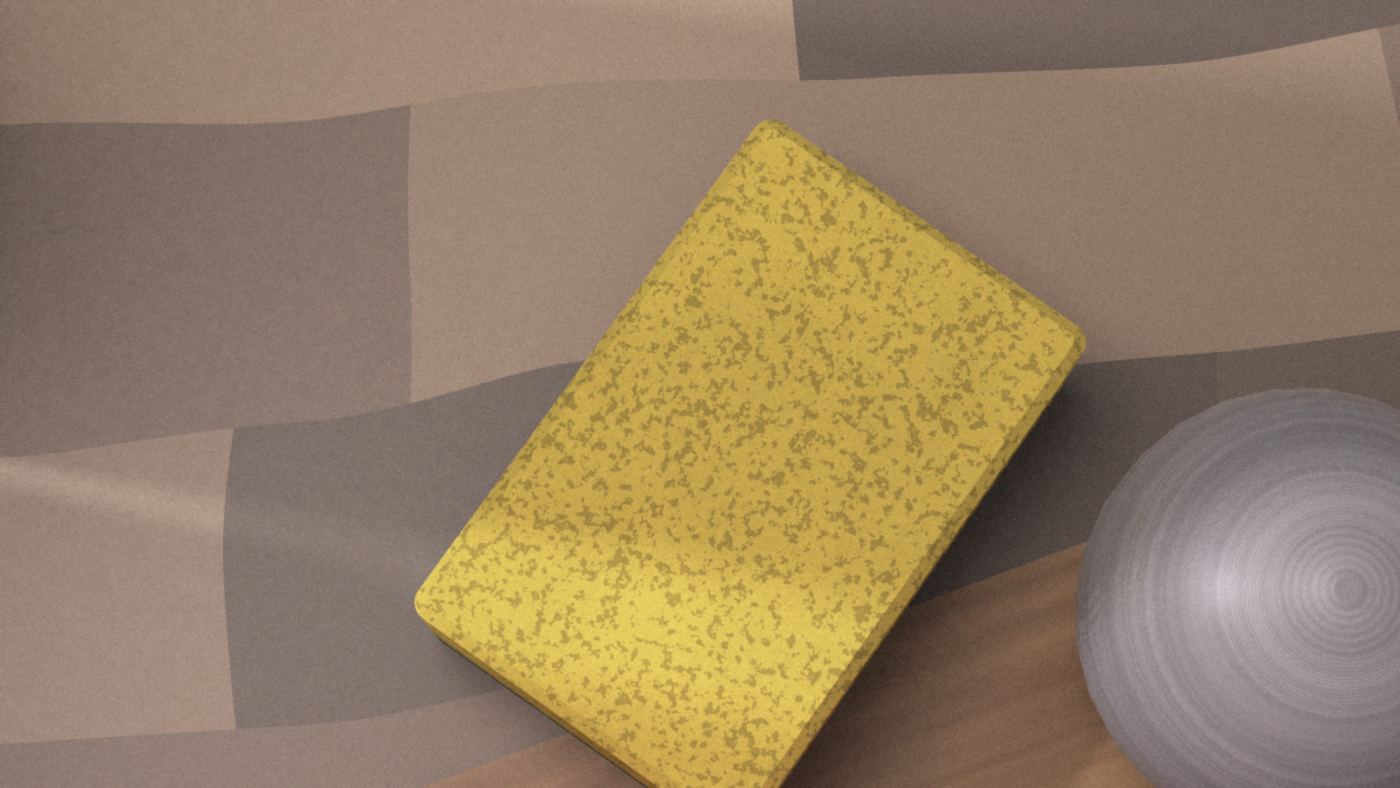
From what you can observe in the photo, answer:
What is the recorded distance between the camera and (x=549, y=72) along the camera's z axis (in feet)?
1.87

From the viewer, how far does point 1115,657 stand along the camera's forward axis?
501mm

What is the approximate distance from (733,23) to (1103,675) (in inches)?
5.34

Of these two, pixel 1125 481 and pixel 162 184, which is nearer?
pixel 1125 481

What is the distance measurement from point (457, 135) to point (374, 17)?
0.083 feet

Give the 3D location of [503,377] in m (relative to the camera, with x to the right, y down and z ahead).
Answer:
(-0.033, -0.003, 0.560)

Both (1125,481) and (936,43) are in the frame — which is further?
(936,43)

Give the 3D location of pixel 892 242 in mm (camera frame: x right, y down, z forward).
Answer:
(30, -24, 523)

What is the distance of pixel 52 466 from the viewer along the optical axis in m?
0.56

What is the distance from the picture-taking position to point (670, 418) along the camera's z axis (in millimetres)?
518

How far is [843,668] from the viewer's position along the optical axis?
51.2cm

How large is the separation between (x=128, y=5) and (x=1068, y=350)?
0.570ft

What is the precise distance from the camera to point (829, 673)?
0.51 metres

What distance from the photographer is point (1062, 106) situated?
0.57m

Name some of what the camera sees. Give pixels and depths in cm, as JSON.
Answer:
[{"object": "ball", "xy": [1253, 597], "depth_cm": 48.4}]

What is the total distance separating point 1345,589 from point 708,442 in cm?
10.1

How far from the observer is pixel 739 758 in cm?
50.9

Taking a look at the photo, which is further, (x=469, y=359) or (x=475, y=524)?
(x=469, y=359)
